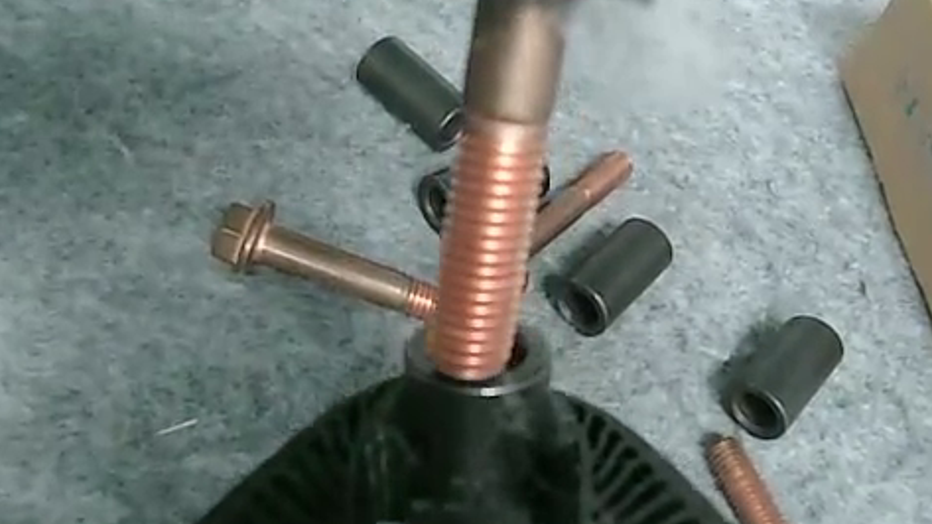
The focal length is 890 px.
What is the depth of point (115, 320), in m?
0.201
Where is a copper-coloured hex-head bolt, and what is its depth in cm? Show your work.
Location: (251, 239)
Edge pixels: (217, 227), (424, 281)
Apparent size = √((424 − 217)² + (281 − 227)²) = 214 px
True size ≈ 5.1 cm
Distance = focal length × true size ÷ apparent size = 890 × 5.1 ÷ 214 = 21.2 cm
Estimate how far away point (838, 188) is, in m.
0.306
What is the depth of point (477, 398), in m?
0.101
